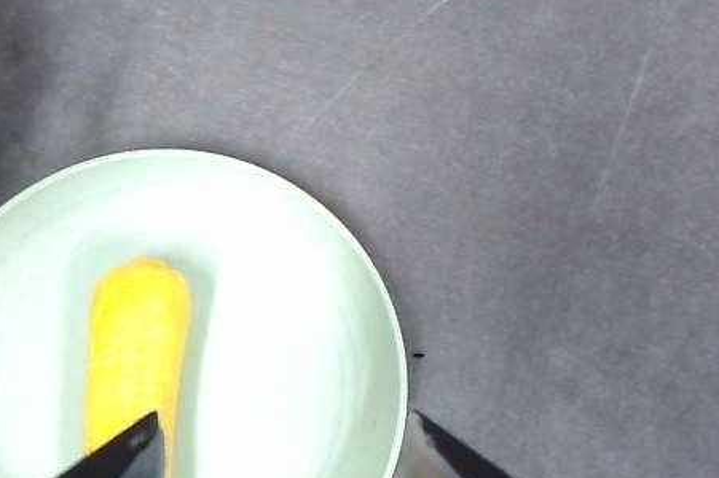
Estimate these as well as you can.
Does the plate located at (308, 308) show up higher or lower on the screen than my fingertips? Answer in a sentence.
The plate located at (308, 308) is higher in the 2D image.
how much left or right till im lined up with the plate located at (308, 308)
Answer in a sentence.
The lateral move that lines the hand up with the plate located at (308, 308) is 10 mm to the right.
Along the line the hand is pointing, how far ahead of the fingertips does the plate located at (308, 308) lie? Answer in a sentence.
Moving straight along its axis, the tool tip reaches the level of the plate located at (308, 308) after 184 mm.
